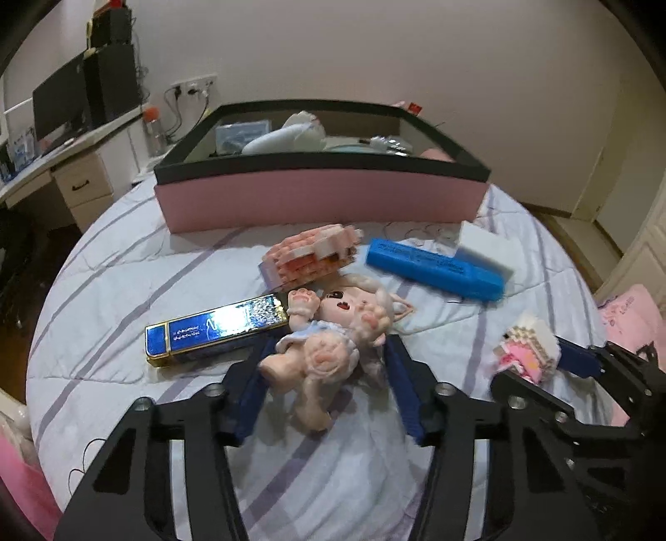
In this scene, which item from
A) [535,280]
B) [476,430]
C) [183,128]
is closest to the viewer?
[476,430]

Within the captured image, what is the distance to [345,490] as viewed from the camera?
78 mm

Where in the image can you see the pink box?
[321, 199]

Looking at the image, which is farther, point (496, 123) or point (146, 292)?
point (496, 123)

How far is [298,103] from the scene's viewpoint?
0.310 m

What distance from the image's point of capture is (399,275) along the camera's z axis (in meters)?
0.165

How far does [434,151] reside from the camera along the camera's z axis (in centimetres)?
22.2

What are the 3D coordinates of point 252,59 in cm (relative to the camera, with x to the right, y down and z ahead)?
(-34.6, -99.2, 83.9)

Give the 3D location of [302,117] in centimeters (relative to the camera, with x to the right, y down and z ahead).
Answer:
(-2.6, -17.3, 24.5)

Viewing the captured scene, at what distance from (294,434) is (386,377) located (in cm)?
5.0

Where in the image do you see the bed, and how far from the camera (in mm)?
[124,258], 158 mm

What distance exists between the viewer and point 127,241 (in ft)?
0.560

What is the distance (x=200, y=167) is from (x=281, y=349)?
13.2 centimetres

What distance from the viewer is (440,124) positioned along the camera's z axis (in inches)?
47.45

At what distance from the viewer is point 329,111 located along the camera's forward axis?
322 millimetres

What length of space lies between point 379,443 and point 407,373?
0.131ft

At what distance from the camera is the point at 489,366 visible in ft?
0.394

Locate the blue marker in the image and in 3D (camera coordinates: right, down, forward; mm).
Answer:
(433, 270), at (69, -2, 155)

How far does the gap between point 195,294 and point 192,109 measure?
1287 millimetres

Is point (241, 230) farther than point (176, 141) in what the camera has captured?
No
